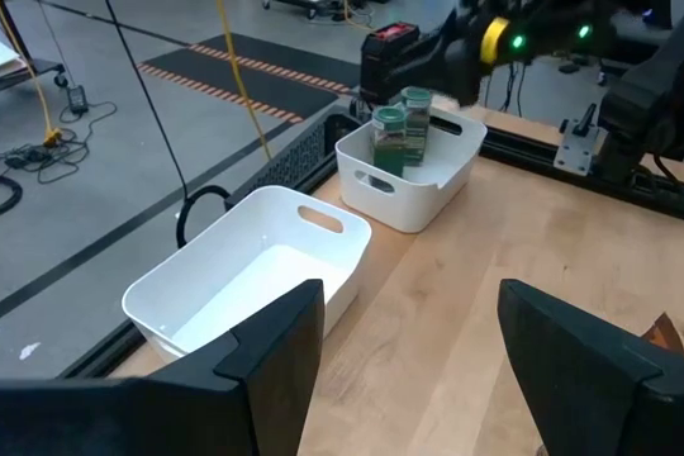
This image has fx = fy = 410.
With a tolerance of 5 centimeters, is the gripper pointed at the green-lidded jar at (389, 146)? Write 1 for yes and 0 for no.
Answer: 1
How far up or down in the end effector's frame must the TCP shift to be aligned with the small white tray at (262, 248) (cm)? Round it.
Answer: down by 12 centimeters
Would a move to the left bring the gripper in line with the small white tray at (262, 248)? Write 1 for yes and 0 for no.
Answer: 1
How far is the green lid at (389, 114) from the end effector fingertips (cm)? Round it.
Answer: about 44 centimeters
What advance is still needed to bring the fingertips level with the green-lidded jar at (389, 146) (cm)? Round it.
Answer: about 43 centimeters
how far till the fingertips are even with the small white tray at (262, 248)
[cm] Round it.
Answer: about 34 centimeters
